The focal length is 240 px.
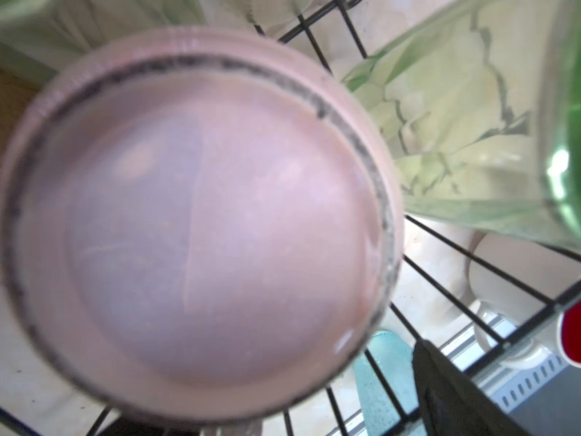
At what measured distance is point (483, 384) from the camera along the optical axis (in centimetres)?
24.6

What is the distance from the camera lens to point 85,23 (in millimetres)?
77

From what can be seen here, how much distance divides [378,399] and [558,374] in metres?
0.262

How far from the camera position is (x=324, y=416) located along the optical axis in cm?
23.7

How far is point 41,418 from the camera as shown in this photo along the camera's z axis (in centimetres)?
21.1

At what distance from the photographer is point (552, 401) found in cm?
26.1

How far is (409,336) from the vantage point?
226mm

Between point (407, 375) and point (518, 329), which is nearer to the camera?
point (518, 329)

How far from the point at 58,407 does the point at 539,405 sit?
0.479 metres

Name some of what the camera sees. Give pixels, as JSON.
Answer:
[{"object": "pink mug", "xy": [202, 226]}]

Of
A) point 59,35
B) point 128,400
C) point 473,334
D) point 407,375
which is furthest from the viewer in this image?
point 473,334

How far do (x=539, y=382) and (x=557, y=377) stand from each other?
0.088 ft

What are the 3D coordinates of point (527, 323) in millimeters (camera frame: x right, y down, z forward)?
(101, 42, 95)

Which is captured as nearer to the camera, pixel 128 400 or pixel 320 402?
pixel 128 400

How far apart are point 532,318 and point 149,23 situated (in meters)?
0.188

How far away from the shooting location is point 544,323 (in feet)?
0.304

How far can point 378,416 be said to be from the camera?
0.543 feet

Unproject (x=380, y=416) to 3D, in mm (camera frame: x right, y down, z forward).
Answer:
(62, 127, 163)
